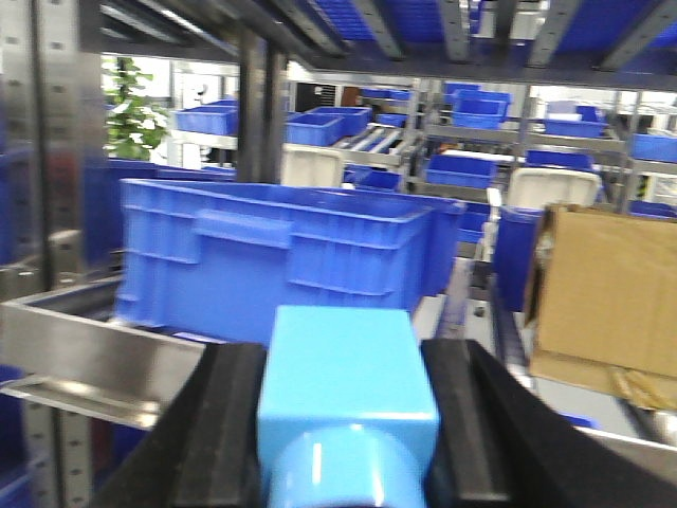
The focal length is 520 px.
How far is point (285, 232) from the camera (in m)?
0.517
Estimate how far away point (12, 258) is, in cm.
66.8
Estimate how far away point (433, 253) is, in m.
0.834
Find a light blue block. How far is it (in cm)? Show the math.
Pixel: (349, 418)
Endpoints: (259, 406), (435, 406)
Size in the image = 435 − 259 = 176 px
Physical size ≈ 2.9 cm
Distance = focal length × physical size ÷ size in the image = 520 × 2.9 ÷ 176 = 8.6 cm
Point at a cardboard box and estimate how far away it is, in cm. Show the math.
Pixel: (603, 293)
Endpoints: (601, 212), (601, 391)
Size in the image = 391 − 212 = 179 px
Physical size ≈ 18.0 cm
Distance = focal length × physical size ÷ size in the image = 520 × 18.0 ÷ 179 = 52.3 cm
